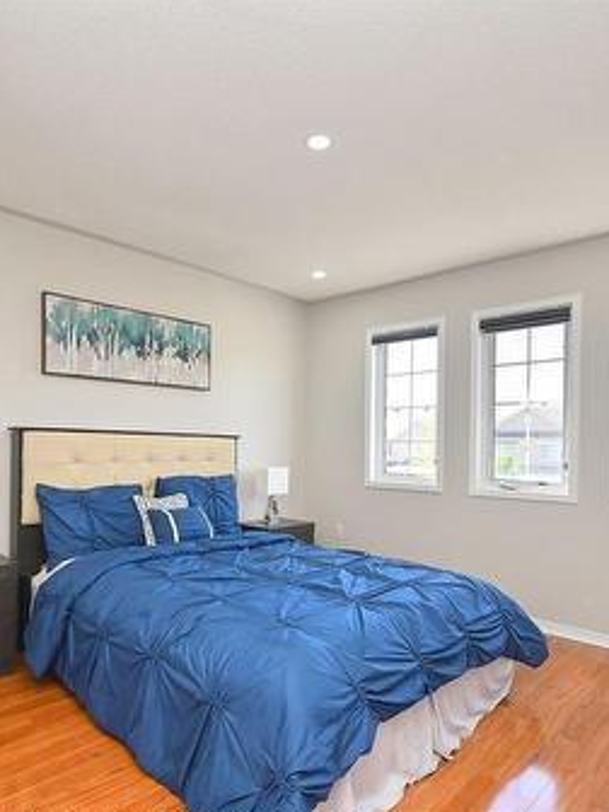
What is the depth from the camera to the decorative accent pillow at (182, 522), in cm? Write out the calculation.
Opposite edges: (151, 529), (210, 521)
Actual size across the view ≈ 35.5 cm
Size in pixels = √((210 - 151)² + (529 - 521)²) = 60 px
Focal length ≈ 560 px
Depth = focal length × actual size / size in pixels = 560 × 35.5 / 60 = 331.3 cm
